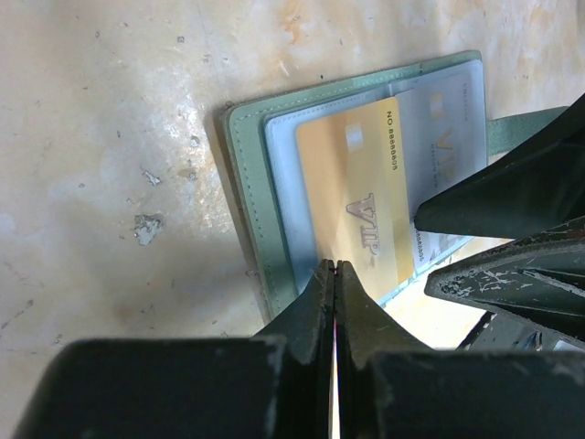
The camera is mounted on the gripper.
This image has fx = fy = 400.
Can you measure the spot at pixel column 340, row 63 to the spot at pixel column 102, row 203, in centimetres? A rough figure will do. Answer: About 10 cm.
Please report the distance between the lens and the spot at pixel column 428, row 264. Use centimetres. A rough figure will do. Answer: Somewhere near 20 cm.
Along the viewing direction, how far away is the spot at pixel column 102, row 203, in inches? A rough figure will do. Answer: Roughly 4 in.
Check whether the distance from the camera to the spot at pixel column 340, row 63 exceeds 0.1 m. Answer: Yep
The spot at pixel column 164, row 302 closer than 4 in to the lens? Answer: Nope
